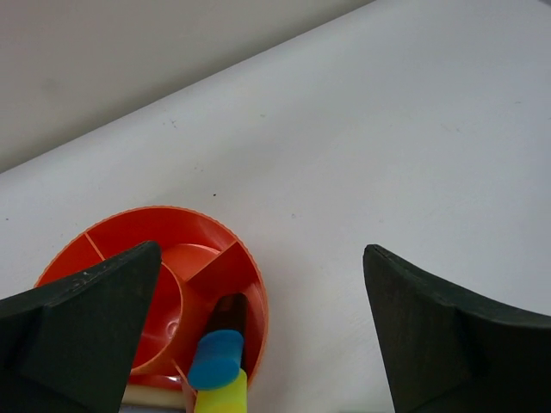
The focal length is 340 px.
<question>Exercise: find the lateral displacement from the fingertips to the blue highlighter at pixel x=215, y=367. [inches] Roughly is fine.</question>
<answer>Left: 1 in.</answer>
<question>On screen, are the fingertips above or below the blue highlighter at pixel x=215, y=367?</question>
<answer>Above.</answer>
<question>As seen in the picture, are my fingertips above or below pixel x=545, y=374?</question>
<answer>Above.</answer>
